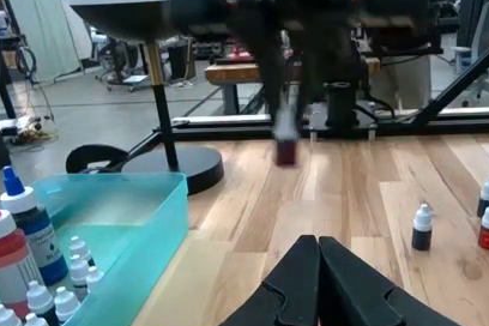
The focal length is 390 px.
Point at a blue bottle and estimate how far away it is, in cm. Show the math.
Location: (18, 198)
Edge pixels: (3, 169), (62, 279)
Apparent span = √((62 - 3)² + (279 - 169)²) = 125 px
True span ≈ 11.9 cm
Distance = focal length × true span / apparent span = 390 × 11.9 / 125 = 37.1 cm
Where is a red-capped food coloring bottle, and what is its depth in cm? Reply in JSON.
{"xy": [2, 251], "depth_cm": 31.0}
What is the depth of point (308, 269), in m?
0.081
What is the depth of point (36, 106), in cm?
412.6
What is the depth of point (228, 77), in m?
1.807
